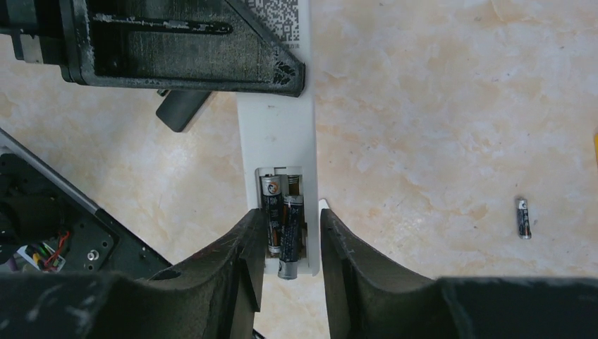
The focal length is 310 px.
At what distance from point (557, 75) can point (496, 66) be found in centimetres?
5.9

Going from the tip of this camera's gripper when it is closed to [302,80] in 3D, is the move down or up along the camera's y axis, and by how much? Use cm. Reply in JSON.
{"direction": "up", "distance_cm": 5.8}

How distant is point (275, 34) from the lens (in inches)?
4.98

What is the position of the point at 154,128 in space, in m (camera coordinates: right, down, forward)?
(-0.181, -0.054, 0.380)

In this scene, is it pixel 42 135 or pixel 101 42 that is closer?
pixel 101 42

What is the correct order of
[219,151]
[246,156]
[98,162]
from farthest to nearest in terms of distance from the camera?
[98,162] > [219,151] > [246,156]

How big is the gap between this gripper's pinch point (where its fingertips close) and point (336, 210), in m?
0.212

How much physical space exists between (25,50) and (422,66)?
1.071 feet

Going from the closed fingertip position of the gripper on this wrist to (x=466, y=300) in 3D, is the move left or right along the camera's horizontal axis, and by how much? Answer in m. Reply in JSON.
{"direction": "right", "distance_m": 0.022}

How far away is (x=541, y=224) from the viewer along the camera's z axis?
12.66 inches

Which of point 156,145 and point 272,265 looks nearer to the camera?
point 272,265

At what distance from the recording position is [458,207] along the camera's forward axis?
333 millimetres

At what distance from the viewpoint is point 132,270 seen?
1.309ft

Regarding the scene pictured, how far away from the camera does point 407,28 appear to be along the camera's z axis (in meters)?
0.326

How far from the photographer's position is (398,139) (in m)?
0.337

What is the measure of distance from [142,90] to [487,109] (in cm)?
40.1

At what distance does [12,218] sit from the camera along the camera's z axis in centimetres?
33.7

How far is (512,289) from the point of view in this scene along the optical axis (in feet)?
0.109

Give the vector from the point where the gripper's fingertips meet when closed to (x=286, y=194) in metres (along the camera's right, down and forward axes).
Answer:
(-0.002, -0.009, 0.002)

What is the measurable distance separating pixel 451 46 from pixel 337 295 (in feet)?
1.041

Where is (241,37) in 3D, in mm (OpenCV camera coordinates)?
(-23, -53, 121)

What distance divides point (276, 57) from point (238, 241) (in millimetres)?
73

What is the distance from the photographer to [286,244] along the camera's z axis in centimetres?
15.4

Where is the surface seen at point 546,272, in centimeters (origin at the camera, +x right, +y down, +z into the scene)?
(26.7, 10.8, 32.5)

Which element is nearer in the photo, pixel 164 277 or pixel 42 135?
pixel 164 277

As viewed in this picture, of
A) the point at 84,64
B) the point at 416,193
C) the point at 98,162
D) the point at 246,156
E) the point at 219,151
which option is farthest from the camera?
the point at 98,162

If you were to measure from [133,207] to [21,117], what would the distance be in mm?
201
